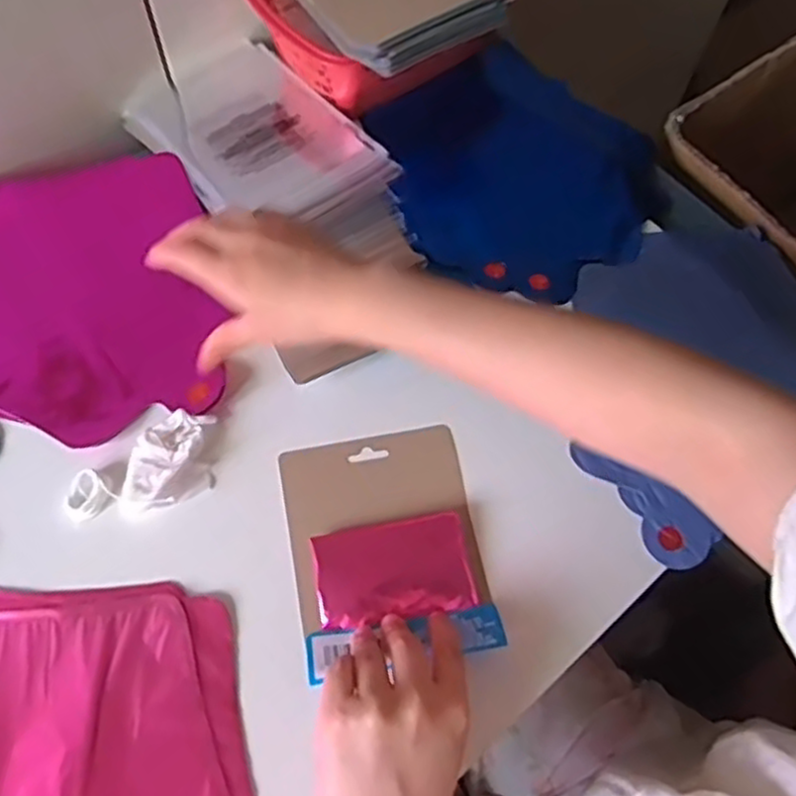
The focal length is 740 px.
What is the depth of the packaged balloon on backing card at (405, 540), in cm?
46.0
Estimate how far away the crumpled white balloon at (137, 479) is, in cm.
46.2
